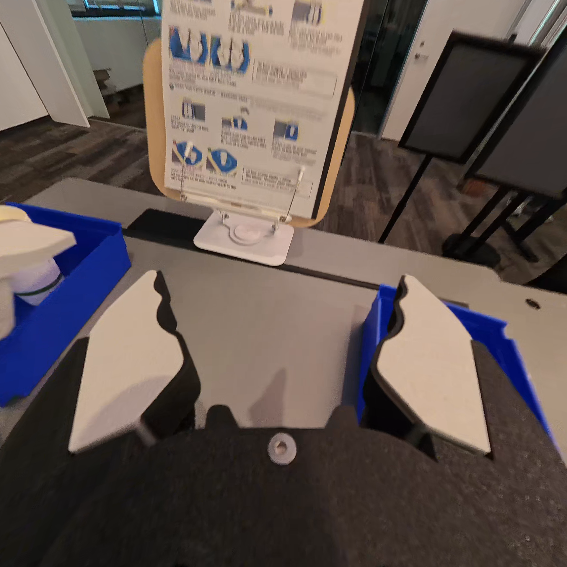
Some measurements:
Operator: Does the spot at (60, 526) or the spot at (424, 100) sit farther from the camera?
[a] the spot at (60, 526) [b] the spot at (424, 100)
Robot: [b] the spot at (424, 100)
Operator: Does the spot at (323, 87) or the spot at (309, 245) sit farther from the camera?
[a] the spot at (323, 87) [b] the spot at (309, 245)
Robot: [b] the spot at (309, 245)
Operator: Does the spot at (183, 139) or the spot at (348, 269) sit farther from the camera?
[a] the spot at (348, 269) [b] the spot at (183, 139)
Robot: [a] the spot at (348, 269)
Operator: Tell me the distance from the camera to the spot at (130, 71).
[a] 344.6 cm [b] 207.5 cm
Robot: [a] 344.6 cm
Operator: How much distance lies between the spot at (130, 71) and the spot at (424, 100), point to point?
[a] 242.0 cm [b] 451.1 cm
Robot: [b] 451.1 cm
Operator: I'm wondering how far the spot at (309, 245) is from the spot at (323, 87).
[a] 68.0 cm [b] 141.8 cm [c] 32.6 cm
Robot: [c] 32.6 cm
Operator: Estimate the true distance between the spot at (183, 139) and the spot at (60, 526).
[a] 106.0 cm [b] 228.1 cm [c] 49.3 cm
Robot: [c] 49.3 cm
